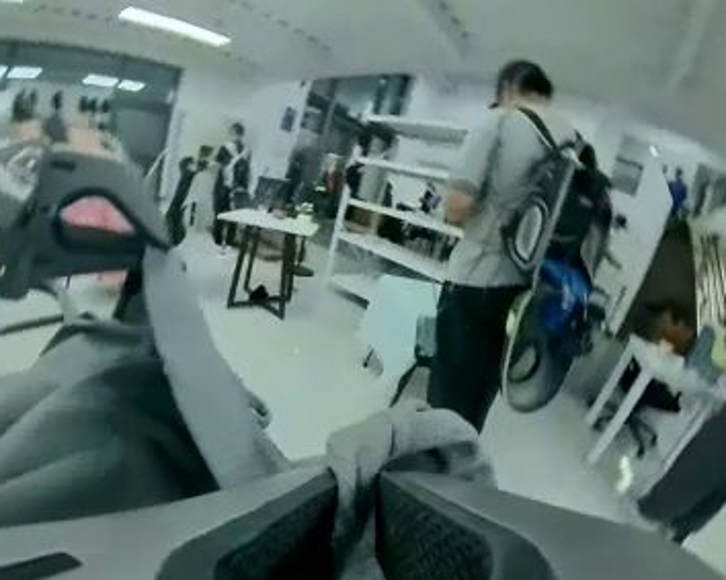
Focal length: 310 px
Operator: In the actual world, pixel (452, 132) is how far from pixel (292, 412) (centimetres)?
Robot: 253 cm
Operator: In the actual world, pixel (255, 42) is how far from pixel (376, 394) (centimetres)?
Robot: 458 cm
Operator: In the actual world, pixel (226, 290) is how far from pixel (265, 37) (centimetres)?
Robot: 331 cm
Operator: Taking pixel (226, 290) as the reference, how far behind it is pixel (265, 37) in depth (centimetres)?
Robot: 56 cm
